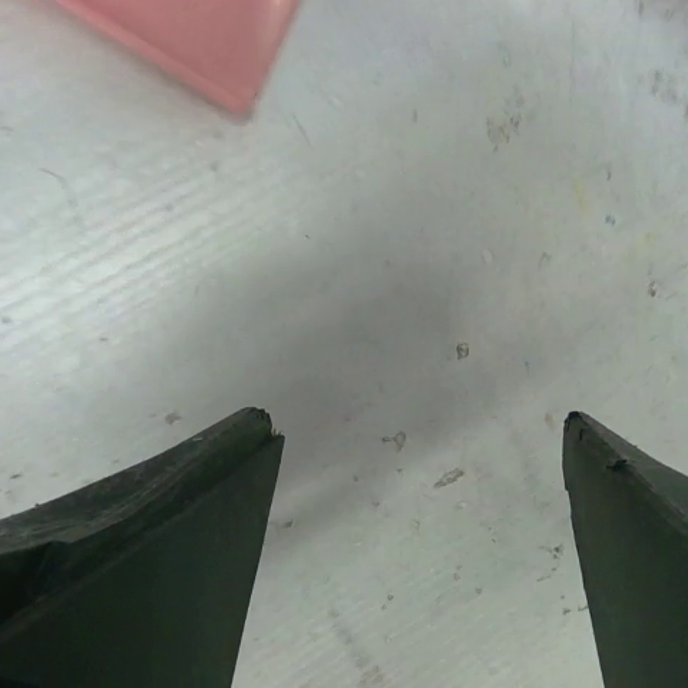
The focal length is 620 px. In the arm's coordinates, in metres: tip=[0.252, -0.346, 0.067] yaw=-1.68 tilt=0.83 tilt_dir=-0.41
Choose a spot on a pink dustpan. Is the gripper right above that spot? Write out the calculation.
Pink dustpan: pixel (209, 39)
Where the gripper would land: (368, 385)
Gap right in the image ≈ -0.045 m
Gap up in the image ≈ 0.103 m
Image right, in the arm's axes = (cos(yaw), sin(yaw)) = (cos(-1.68), sin(-1.68)) = (-0.109, -0.994)
Image up, in the arm's axes = (-sin(yaw), cos(yaw)) = (0.994, -0.109)
Move = gap right · image right + gap up · image up = -0.045 · (-0.109, -0.994) + 0.103 · (0.994, -0.109) = (0.107, 0.034) m
Target = tip + move = (0.252, -0.346) + (0.107, 0.034) = (0.359, -0.312) m
Length of the move = √(0.107² + 0.034²) = 0.112 m
Lined up (within 0.02 m)? 0.112 ≥ 0.02, so no
